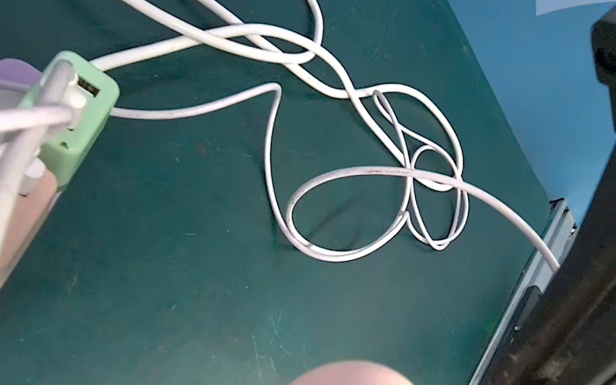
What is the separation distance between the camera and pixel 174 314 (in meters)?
0.26

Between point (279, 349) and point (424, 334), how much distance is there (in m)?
0.15

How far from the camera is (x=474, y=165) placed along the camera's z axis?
0.52 meters

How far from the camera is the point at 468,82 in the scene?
22.33 inches

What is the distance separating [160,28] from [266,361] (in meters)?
0.21

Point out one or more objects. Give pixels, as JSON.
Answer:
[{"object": "green adapter", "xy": [74, 133]}]

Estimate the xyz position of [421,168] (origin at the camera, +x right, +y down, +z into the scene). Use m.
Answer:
(0.117, -0.021, 0.447)

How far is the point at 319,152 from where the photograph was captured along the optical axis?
0.37m

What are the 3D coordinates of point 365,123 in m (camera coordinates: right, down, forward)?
(0.055, -0.057, 0.414)

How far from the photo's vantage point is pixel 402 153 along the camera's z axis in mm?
431

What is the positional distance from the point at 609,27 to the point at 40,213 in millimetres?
197

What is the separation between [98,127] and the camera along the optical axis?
0.652 feet

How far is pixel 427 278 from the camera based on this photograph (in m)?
0.41

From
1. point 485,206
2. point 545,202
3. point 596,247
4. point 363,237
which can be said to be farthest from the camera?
point 545,202

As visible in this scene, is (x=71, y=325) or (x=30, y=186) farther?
(x=71, y=325)

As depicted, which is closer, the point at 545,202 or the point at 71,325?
the point at 71,325

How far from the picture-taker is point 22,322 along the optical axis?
223 mm

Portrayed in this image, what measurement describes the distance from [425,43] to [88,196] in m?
0.41
